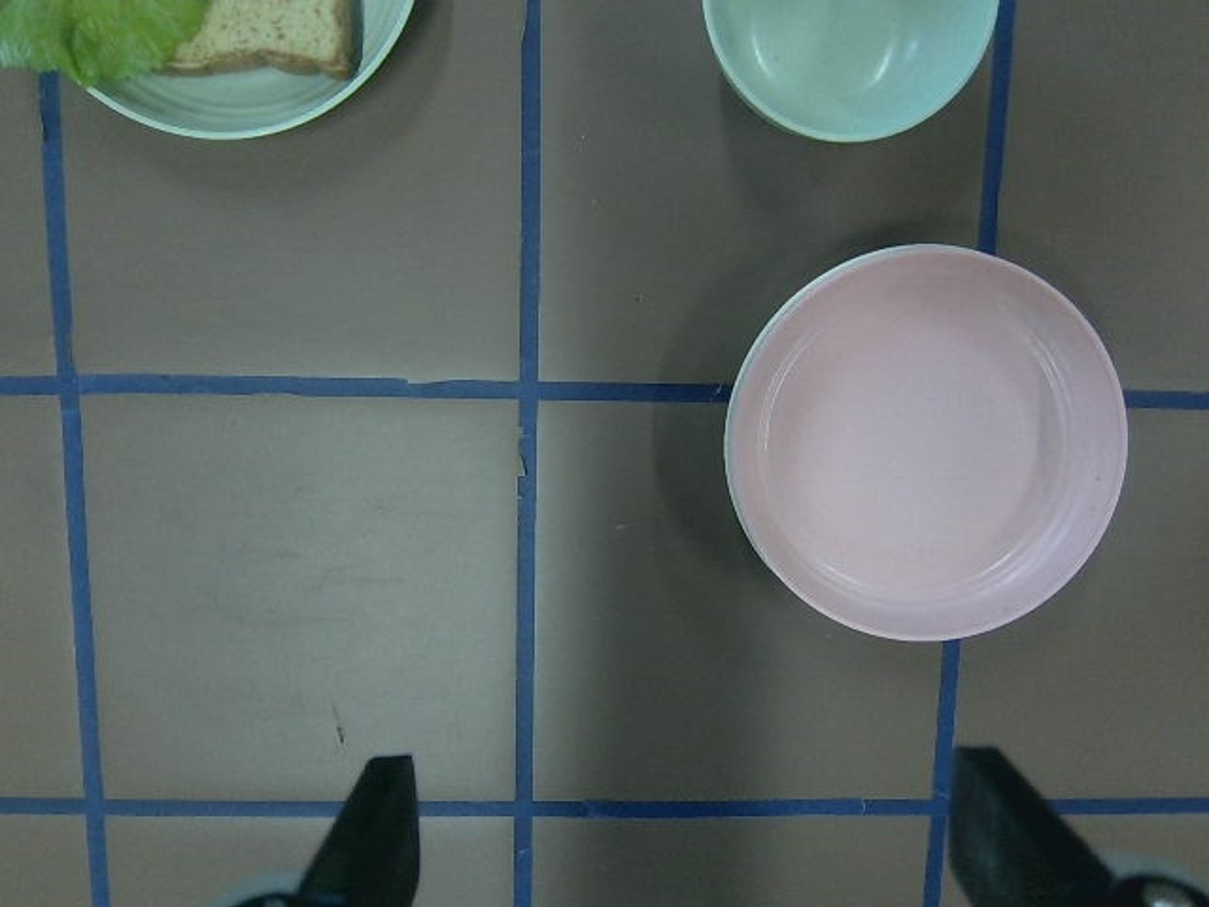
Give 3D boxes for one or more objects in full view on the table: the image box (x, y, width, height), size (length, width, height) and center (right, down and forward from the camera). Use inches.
1. pink plate: [725, 246, 403, 395], [7.9, 7.8, 1.2], [6.5, -0.2, 18.2] in

